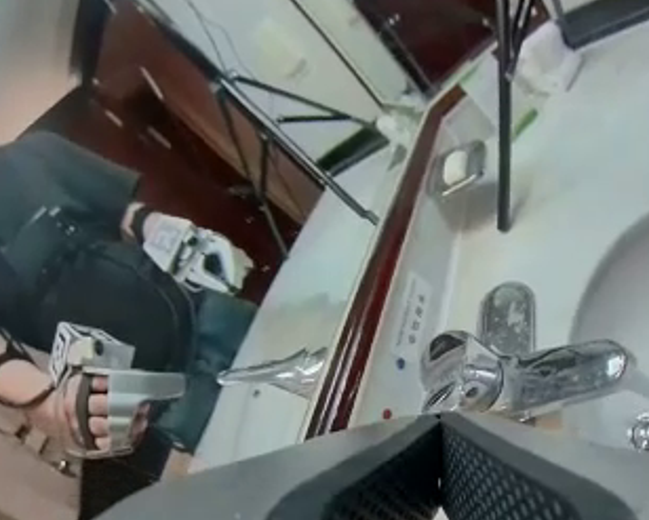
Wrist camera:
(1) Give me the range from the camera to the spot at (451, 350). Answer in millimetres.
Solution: ~205 mm
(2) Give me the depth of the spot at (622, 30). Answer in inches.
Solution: ~15.5 in
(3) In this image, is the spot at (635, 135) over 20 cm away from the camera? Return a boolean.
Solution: True
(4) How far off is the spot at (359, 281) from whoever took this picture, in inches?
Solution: ~12.2 in
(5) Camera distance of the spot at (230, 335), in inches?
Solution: ~31.7 in
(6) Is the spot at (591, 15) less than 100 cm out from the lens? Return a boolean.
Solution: True
